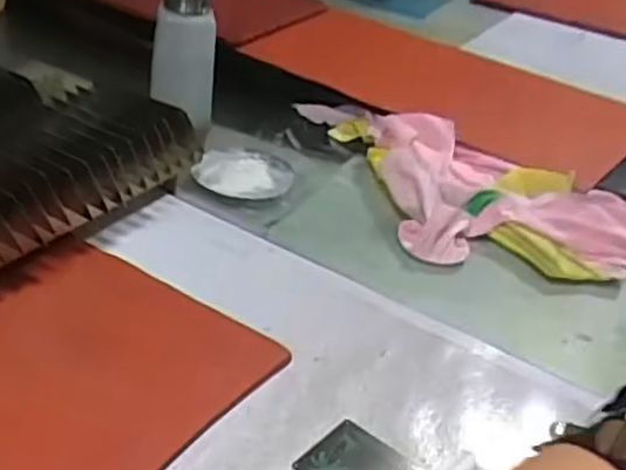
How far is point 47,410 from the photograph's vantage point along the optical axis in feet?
1.256

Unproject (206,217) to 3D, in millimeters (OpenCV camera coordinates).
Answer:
(-80, -13, 591)

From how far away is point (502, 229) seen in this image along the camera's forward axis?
24.12 inches

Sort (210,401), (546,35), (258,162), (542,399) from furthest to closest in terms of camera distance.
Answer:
(546,35) > (258,162) > (542,399) > (210,401)

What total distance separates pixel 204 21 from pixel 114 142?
0.204 m

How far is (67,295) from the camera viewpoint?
0.465 metres

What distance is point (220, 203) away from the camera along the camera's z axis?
0.619m

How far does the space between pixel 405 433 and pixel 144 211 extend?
0.264 m

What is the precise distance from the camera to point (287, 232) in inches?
23.04

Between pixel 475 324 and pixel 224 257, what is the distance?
0.578ft

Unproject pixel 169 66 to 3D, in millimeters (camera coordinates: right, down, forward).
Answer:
(-127, -148, 691)

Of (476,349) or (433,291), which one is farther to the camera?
(433,291)

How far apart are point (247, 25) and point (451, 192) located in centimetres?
58.1

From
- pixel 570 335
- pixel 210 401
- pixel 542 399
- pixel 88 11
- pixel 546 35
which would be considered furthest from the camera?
pixel 546 35

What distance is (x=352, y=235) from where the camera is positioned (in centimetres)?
59.5

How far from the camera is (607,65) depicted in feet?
3.417

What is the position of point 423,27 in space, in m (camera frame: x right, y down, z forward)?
(0.129, -0.245, 0.964)

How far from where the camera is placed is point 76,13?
2.960ft

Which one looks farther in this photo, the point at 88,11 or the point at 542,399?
the point at 88,11

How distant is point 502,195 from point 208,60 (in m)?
0.272

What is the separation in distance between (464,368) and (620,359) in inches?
4.42

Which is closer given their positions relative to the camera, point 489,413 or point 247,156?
point 489,413

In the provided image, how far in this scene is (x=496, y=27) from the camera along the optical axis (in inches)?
38.10
